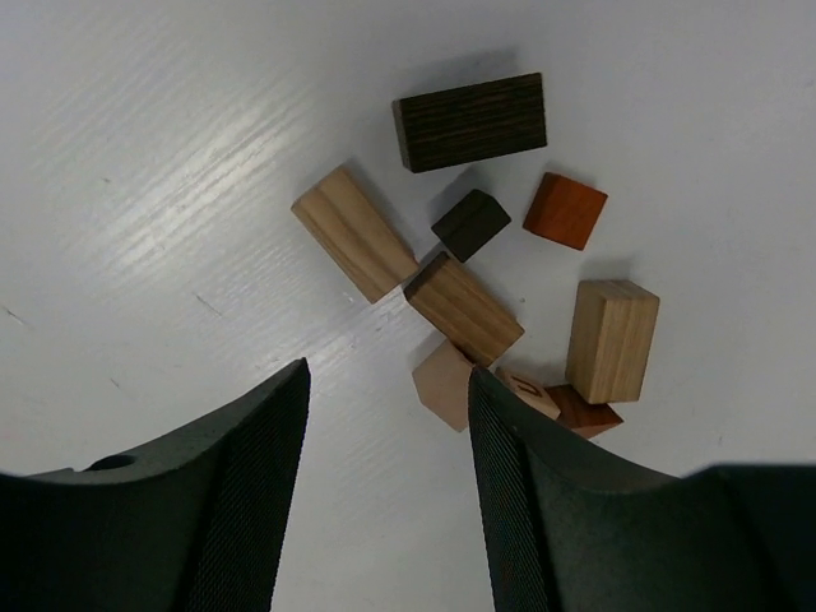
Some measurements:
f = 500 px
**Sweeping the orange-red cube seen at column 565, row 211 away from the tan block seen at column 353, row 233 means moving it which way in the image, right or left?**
right

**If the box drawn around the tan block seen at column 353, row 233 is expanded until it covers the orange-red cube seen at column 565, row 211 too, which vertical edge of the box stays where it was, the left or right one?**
left

